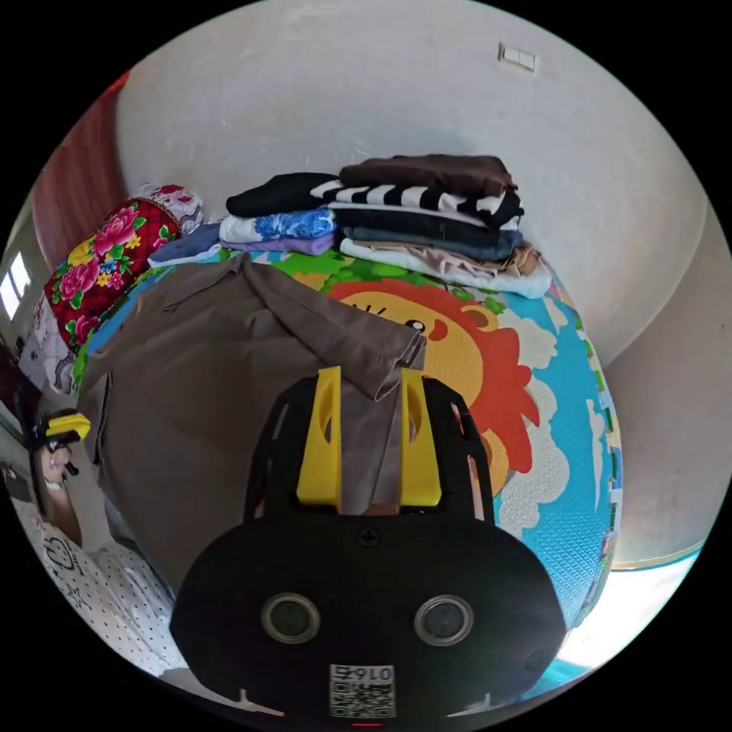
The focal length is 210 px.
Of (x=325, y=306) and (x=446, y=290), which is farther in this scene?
(x=446, y=290)

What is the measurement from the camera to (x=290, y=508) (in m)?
0.06

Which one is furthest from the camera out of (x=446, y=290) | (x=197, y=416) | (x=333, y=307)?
(x=446, y=290)

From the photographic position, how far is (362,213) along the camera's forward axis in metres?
0.43

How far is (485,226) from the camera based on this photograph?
340mm

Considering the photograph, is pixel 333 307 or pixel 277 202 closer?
pixel 333 307

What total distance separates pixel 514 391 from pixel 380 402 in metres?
0.22

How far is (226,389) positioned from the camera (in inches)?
11.82

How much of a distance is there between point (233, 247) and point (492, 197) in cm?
78.8

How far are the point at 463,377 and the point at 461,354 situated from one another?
0.155 ft

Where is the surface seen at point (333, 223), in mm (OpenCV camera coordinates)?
(-98, -403, 496)

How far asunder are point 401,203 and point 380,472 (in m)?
0.49

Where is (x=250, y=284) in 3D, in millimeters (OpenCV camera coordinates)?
(-298, -219, 462)

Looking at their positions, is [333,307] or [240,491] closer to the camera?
[240,491]

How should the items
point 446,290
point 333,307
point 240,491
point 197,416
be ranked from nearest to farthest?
1. point 240,491
2. point 197,416
3. point 333,307
4. point 446,290

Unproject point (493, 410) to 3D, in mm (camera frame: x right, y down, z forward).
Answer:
(183, 57, 282)

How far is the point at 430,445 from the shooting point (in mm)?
74

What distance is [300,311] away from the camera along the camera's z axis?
1.260 feet

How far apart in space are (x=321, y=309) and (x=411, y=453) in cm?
35.5

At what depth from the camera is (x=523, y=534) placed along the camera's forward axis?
181mm

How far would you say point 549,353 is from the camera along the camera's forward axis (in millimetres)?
344

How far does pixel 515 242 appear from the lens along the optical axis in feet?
1.26

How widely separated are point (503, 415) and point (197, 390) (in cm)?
49.5
